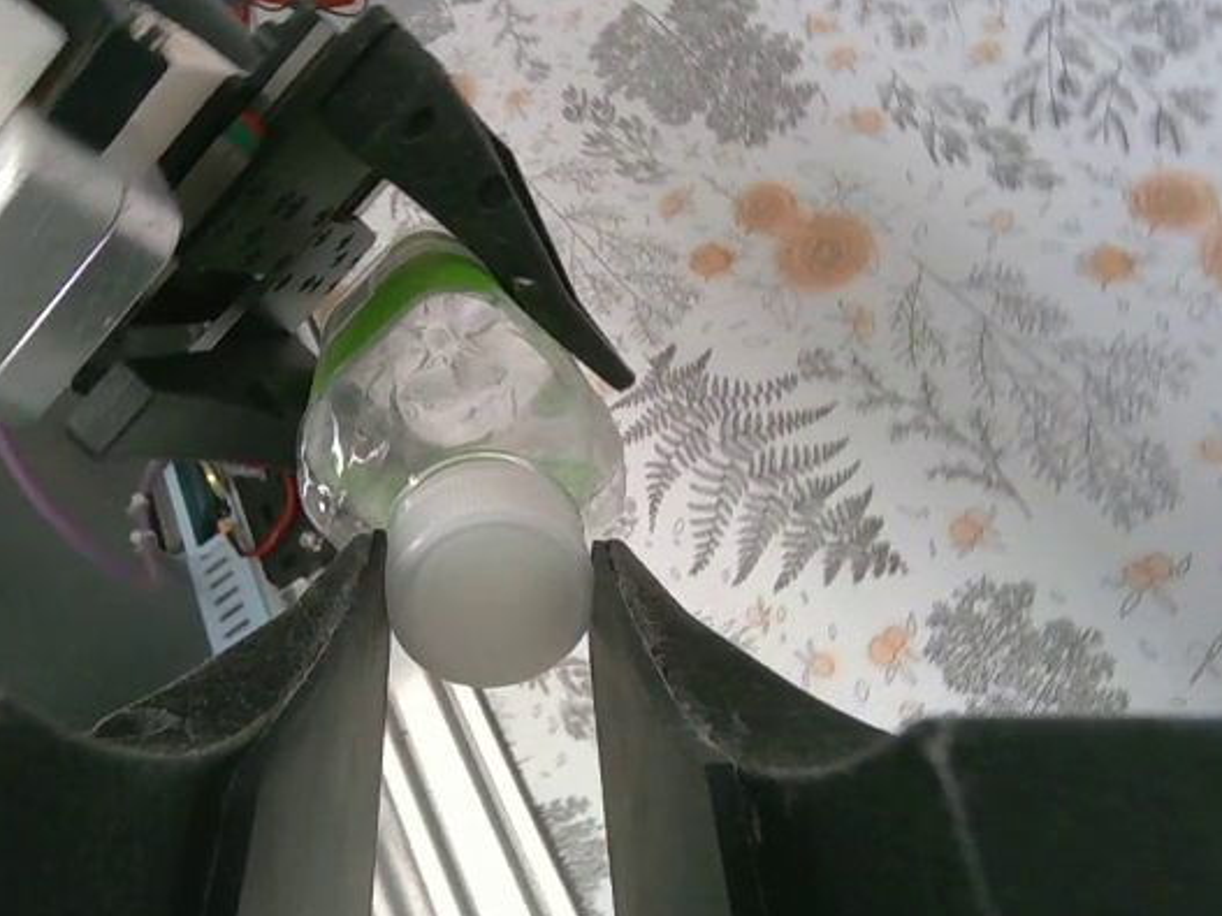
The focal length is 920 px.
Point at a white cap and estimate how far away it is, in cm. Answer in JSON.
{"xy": [488, 550], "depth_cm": 13.6}
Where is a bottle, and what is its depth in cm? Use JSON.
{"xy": [457, 434], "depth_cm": 16.5}
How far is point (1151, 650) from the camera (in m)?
0.330
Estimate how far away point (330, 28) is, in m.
0.165
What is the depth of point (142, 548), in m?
0.552
